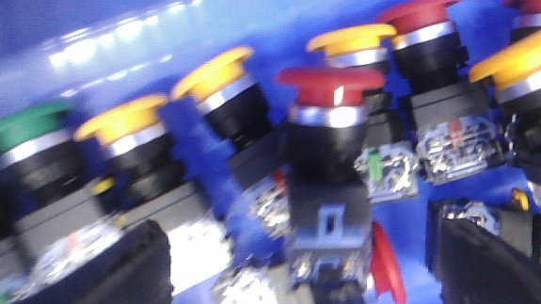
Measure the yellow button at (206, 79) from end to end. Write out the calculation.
Real size ≈ 3.6 cm
Opposite edges: (176, 99), (253, 51)
Apparent size = √((253 - 176)² + (99 - 51)²) = 91 px
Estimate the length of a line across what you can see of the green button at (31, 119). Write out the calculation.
Real size ≈ 1.1 cm
Opposite edges: (26, 108), (38, 136)
Apparent size = √((38 - 26)² + (136 - 108)²) = 30 px
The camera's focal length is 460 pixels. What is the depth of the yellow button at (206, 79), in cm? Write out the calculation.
Depth = focal length × real size / apparent size = 460 × 3.6 / 91 = 18.2 cm
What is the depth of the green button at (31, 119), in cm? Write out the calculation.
Depth = focal length × real size / apparent size = 460 × 1.1 / 30 = 16.9 cm
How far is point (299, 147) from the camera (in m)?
0.16
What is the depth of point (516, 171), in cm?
21.6
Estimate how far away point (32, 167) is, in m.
0.18
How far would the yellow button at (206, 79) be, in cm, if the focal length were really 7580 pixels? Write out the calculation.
Depth = focal length × real size / apparent size = 7580 × 3.6 / 91 = 299.9 cm
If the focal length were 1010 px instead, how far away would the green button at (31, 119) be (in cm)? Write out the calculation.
Depth = focal length × real size / apparent size = 1010 × 1.1 / 30 = 37.0 cm
